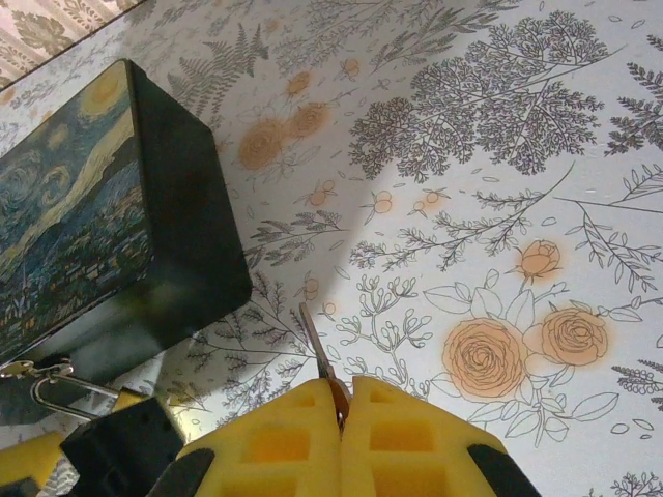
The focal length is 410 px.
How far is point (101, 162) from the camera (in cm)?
24.7
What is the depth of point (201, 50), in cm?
39.3
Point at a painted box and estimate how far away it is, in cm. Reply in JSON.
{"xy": [122, 258], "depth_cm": 20.7}
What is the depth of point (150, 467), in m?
0.210
